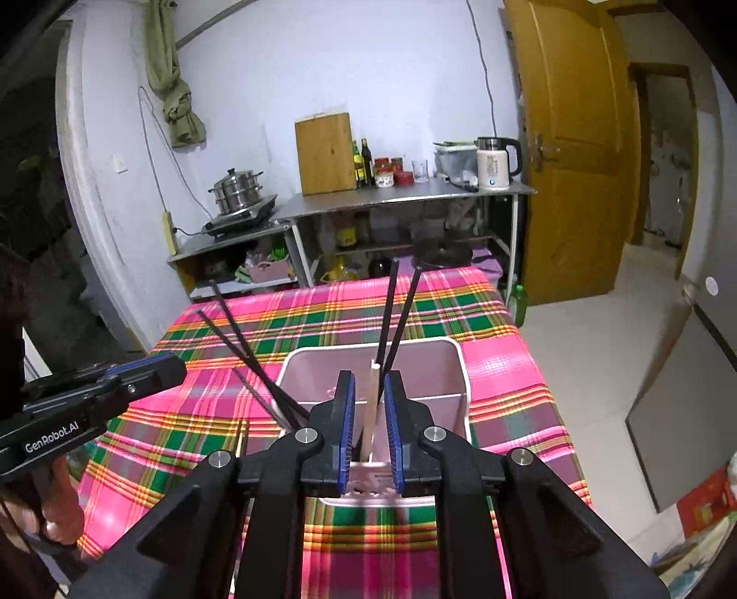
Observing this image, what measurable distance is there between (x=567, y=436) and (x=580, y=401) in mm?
1029

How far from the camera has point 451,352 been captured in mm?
230

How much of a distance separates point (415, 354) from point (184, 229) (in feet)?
5.44

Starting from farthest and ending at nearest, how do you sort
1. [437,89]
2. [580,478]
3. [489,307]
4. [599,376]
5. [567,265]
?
1. [567,265]
2. [437,89]
3. [599,376]
4. [489,307]
5. [580,478]

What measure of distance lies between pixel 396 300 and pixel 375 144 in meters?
1.21

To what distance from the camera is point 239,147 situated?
136.3 cm

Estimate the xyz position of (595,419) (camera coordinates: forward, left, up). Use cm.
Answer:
(84.6, -97.7, -46.8)

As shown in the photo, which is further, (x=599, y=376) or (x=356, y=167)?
(x=356, y=167)

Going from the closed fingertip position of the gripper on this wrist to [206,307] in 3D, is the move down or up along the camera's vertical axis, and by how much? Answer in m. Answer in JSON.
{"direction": "up", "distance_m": 0.044}

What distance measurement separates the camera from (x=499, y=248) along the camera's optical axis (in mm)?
1388

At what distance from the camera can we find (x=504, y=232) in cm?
136.2

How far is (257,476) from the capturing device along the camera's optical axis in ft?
0.21

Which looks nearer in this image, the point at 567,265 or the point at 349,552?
the point at 349,552

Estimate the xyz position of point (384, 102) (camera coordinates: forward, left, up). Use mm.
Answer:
(1230, -96, 1113)

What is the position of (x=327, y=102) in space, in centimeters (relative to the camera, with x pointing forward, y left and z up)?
(123.3, 21.4, 113.1)

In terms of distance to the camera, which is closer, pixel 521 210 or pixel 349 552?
pixel 349 552

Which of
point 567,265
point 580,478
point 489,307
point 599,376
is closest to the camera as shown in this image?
point 580,478

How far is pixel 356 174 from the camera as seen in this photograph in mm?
1404

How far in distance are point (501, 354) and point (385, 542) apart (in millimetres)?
293

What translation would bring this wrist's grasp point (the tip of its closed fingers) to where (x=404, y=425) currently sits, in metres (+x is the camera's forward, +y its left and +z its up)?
(-0.043, -0.011, -0.001)

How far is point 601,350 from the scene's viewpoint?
111.8 centimetres

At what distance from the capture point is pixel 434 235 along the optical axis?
1481 mm

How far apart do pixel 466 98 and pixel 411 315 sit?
143.7 cm

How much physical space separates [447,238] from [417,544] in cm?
144.9

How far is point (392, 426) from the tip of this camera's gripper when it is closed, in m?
0.04

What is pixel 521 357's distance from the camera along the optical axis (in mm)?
360

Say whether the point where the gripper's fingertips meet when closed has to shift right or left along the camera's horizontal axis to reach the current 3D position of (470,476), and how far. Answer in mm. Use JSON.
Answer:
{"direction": "right", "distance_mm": 26}
